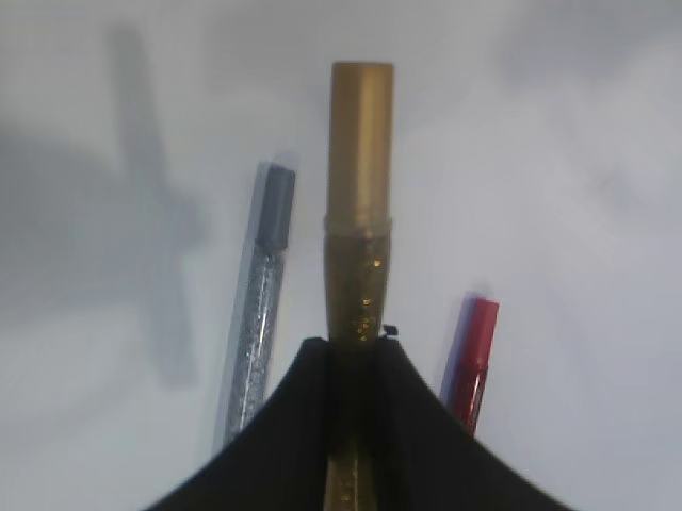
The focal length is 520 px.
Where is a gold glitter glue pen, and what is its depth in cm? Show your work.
Pixel: (358, 220)
Opposite edges: (325, 285), (384, 288)
Span in the image = sqrt((384 - 325)^2 + (288 - 285)^2) = 59 px
Actual span ≈ 1.2 cm
Distance = focal length * actual span / span in the image = 520 * 1.2 / 59 = 10.6 cm
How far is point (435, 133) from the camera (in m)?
0.242
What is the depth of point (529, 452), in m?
0.273
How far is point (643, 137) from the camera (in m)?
0.281
